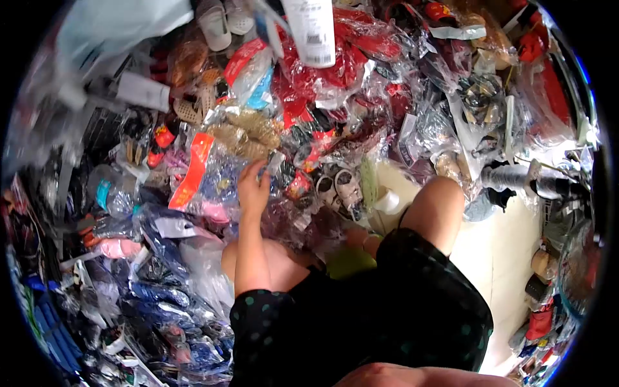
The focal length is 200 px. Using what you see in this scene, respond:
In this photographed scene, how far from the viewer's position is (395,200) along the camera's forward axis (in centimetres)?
76.3

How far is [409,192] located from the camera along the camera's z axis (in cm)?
76.5

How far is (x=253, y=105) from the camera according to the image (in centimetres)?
55.7

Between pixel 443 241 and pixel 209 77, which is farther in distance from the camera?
pixel 209 77

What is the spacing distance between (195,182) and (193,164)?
4.9 cm

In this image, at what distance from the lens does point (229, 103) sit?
542 millimetres

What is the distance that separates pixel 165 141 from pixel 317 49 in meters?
0.653

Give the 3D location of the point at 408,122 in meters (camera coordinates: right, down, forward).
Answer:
(0.333, -0.231, 0.536)

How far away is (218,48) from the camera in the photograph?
0.373 metres

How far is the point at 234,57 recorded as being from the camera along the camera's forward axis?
0.392 meters

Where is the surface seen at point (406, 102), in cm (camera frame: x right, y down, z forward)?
(34.5, -31.2, 55.1)

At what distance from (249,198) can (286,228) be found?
307mm

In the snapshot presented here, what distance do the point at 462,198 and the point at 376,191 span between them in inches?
15.02

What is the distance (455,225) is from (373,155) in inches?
16.35

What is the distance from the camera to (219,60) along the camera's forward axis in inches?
15.87

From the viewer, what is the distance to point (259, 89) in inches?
20.28

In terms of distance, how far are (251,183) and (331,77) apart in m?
0.312

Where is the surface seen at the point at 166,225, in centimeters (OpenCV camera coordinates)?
(-43.0, 9.4, 50.5)

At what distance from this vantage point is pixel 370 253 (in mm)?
493

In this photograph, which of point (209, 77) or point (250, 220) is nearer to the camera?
point (250, 220)

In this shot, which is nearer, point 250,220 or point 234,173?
point 250,220
